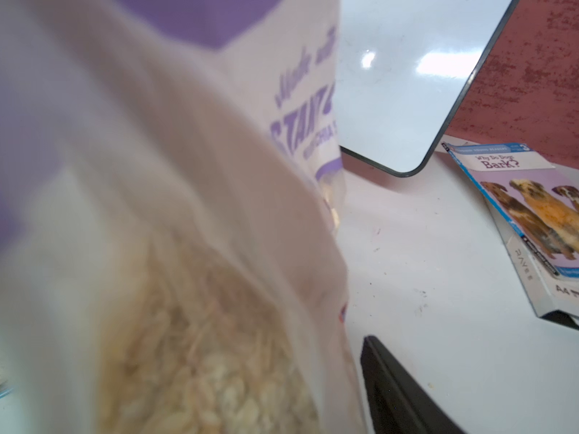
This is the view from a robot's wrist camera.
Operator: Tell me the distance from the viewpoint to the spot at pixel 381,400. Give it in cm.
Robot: Around 8.2 cm.
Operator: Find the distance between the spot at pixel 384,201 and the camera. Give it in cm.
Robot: 33.7 cm from the camera.
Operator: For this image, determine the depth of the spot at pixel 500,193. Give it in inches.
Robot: Around 13.3 in.
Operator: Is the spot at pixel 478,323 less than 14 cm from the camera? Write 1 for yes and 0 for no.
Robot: 0
